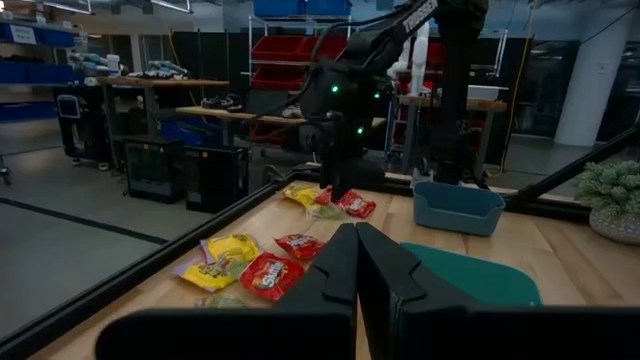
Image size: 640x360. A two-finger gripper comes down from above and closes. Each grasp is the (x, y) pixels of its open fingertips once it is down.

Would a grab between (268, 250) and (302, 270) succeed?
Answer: No

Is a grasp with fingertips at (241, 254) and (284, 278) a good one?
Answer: No

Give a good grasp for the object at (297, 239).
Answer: [[268, 249], [325, 250]]

